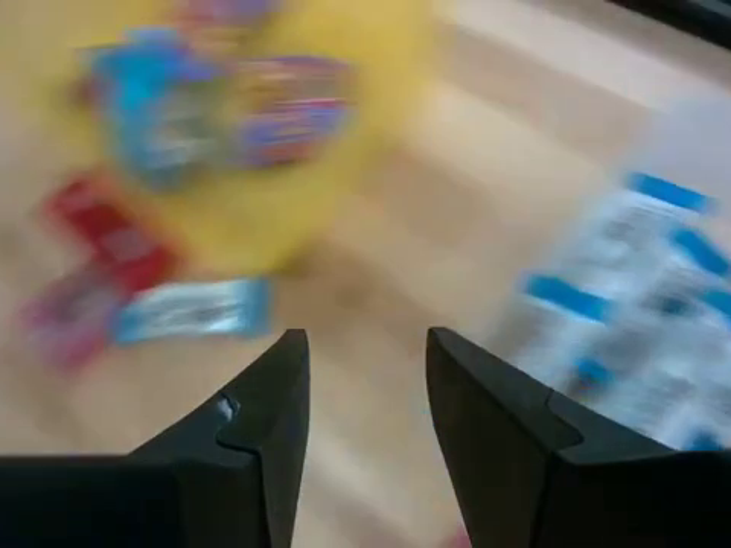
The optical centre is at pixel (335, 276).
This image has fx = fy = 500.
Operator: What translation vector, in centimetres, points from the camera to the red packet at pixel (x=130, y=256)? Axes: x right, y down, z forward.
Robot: (-12.5, -0.9, 30.6)
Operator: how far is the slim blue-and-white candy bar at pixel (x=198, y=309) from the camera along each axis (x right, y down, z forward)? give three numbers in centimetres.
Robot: (-7.6, 2.2, 28.2)
